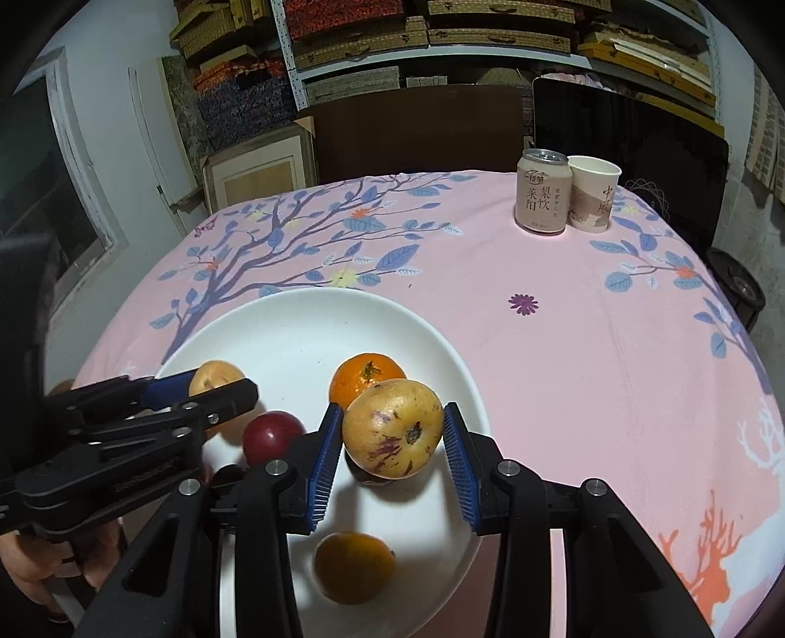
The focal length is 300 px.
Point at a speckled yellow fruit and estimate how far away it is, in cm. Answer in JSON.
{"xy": [393, 426], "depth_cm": 10.4}
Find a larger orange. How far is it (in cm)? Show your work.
Pixel: (358, 373)
Endpoints: (329, 394), (392, 360)
Apparent span = √((392 − 329)² + (394 − 360)²) = 72 px
Actual span ≈ 4.0 cm
Depth = focal length × actual span ÷ apparent span = 300 × 4.0 ÷ 72 = 16.7 cm
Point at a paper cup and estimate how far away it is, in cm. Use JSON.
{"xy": [595, 178], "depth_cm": 24.6}
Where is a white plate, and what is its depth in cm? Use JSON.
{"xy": [290, 339], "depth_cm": 22.9}
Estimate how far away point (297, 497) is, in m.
0.068
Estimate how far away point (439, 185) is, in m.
0.416
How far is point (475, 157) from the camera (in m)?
0.991
